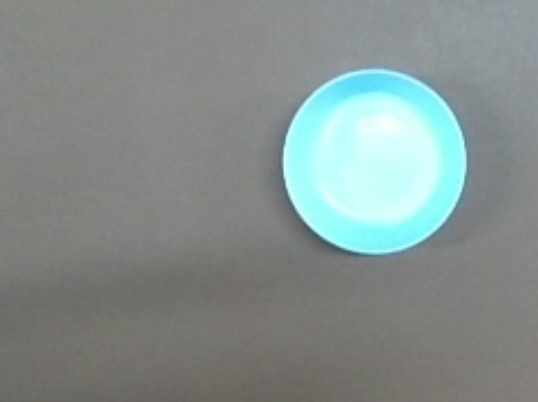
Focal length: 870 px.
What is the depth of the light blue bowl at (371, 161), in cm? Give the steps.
Real size ≈ 12.2 cm
Edge pixels: (375, 70), (375, 253)
Size in the image = 253 − 70 = 183 px
Depth = focal length × real size / size in the image = 870 × 12.2 / 183 = 58.0 cm
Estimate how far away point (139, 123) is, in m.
0.606
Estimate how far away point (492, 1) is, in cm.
58.8
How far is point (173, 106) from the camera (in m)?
0.604
